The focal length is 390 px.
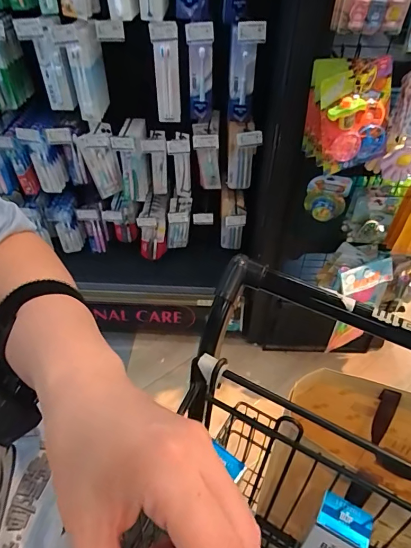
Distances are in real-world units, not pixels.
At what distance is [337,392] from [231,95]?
0.910 metres

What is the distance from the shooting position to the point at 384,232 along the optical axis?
106.0cm

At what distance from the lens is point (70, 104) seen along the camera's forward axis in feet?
4.048

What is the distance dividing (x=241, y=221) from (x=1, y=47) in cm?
89.2

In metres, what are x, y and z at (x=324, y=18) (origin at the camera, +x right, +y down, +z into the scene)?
(0.252, -0.542, 0.831)

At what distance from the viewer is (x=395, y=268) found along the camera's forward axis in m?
1.258

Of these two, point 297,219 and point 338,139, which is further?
point 297,219

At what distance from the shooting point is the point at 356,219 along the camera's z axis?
1.103 metres

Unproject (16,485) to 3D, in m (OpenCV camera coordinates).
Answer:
(-0.149, 0.166, 0.308)

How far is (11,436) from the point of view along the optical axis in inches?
10.65

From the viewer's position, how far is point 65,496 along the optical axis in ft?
0.569

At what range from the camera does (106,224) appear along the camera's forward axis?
153.7cm

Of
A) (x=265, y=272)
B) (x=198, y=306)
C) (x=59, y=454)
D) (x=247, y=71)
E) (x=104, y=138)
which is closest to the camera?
(x=59, y=454)

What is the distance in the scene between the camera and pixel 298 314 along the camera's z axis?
1469mm

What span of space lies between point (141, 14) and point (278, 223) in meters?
0.792

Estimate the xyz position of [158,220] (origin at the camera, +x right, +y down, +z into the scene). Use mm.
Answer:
(-171, -196, 1432)

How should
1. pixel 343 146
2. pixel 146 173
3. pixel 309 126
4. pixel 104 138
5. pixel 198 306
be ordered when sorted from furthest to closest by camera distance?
pixel 198 306
pixel 146 173
pixel 104 138
pixel 309 126
pixel 343 146

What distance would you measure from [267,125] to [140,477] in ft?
3.899

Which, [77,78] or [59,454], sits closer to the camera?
[59,454]

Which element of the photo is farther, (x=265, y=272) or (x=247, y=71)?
(x=247, y=71)

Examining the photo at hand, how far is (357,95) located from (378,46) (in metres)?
0.162

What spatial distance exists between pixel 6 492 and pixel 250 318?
134.3 centimetres

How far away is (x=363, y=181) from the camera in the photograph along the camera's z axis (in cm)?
116.4
